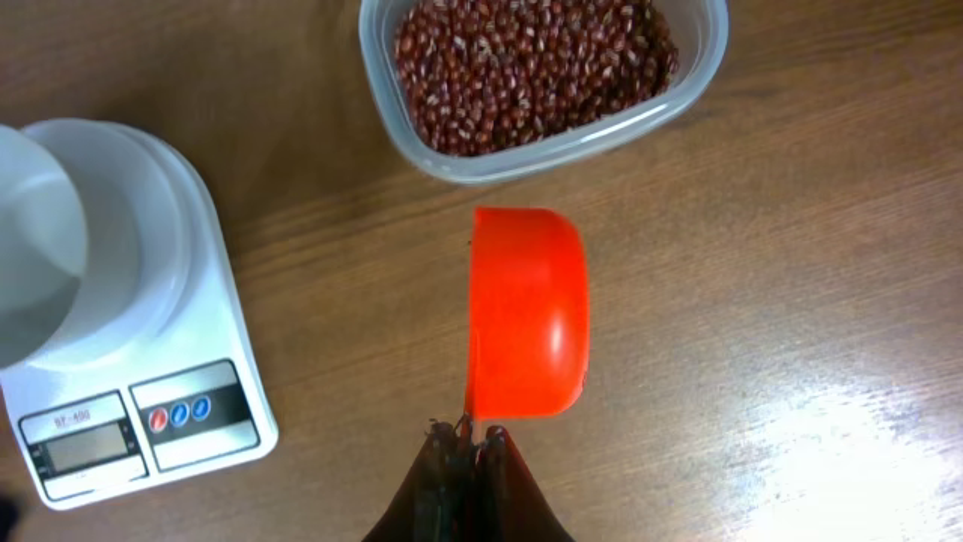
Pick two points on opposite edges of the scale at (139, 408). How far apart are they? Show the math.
Physical size ≈ 22.0 cm
Edge pixels: (62, 120), (159, 483)
Size in the image = √((159 − 62)² + (483 − 120)²) = 376 px
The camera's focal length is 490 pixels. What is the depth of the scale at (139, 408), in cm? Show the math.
Depth = focal length × physical size / size in the image = 490 × 22.0 / 376 = 28.7 cm
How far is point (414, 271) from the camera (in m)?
0.296
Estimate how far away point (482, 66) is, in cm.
24.5
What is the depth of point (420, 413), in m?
0.293
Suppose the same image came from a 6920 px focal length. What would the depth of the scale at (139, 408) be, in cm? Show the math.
Depth = focal length × physical size / size in the image = 6920 × 22.0 / 376 = 404.9 cm
